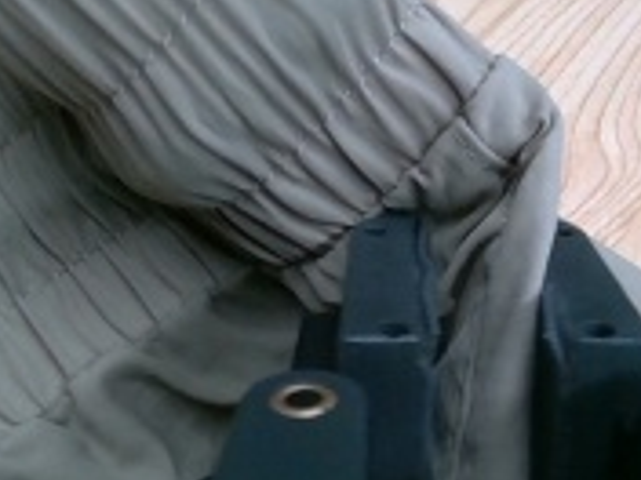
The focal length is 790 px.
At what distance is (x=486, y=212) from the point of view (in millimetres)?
108

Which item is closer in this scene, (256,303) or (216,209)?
(216,209)

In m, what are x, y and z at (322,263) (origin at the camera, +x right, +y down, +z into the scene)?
(0.001, 0.004, 0.135)

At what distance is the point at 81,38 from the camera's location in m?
0.122

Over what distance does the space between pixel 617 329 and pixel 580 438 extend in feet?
0.037

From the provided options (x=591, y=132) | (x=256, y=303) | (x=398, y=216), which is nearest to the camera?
(x=398, y=216)

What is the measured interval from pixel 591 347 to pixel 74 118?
11.1 cm

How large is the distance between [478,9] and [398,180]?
0.480ft

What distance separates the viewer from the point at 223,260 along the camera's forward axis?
164 mm

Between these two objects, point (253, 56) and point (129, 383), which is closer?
point (253, 56)

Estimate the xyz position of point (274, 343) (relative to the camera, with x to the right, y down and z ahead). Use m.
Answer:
(-0.009, 0.020, 0.157)

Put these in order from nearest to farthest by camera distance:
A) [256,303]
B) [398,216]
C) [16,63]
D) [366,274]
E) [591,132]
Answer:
[366,274]
[398,216]
[16,63]
[256,303]
[591,132]

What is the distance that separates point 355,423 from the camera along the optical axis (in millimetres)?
66

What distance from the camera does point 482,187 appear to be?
110 millimetres

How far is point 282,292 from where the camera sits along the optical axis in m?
0.163

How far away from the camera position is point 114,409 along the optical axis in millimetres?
136

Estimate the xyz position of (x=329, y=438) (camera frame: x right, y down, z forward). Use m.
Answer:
(0.001, 0.016, 0.064)

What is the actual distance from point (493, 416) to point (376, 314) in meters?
0.019

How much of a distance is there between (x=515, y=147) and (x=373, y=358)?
0.045m

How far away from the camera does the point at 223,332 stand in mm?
155

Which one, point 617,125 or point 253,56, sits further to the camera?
point 617,125

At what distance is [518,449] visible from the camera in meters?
0.087

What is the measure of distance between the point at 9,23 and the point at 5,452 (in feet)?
0.217
